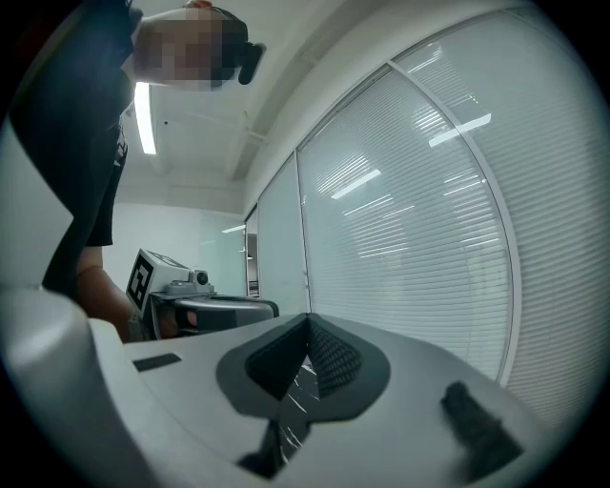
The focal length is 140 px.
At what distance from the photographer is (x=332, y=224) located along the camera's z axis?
930mm

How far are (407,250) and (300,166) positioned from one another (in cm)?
117.5

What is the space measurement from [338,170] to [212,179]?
3104mm

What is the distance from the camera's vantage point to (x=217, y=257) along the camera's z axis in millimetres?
2455

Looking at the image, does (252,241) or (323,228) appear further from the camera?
(252,241)

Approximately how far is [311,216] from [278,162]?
1021 millimetres

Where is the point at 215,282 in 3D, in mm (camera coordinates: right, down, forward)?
(-1685, 743, 2320)

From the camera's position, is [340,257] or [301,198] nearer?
[340,257]

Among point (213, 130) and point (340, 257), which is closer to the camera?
point (340, 257)

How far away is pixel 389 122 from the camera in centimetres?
59.3

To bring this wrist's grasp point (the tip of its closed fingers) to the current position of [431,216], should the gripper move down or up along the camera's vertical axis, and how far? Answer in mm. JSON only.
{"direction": "up", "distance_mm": 157}

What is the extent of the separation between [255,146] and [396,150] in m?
2.72

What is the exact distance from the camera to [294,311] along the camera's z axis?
118.7cm

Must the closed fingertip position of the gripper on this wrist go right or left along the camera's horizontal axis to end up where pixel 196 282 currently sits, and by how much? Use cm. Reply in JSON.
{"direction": "left", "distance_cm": 13.6}

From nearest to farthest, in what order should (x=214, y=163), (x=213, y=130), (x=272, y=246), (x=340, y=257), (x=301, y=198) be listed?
(x=340, y=257), (x=301, y=198), (x=272, y=246), (x=213, y=130), (x=214, y=163)

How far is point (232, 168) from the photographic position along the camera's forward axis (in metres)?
2.65

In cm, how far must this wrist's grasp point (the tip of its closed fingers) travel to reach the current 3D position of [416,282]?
63.2

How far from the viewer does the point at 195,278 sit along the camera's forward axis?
155mm

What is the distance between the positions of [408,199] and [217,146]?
3.16 metres

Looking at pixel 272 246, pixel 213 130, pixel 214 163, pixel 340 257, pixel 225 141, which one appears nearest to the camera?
pixel 340 257

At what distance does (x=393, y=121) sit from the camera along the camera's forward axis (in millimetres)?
575

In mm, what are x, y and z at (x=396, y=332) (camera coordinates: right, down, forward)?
(419, 423, 545)

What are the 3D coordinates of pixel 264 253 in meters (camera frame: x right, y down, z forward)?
(-0.556, 0.140, 1.793)

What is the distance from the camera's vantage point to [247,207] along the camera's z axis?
2722 mm

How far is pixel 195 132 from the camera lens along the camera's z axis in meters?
1.72

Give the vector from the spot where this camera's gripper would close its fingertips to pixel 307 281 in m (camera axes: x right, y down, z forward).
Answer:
(0.004, 0.249, 0.966)

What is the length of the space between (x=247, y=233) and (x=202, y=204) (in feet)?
3.66
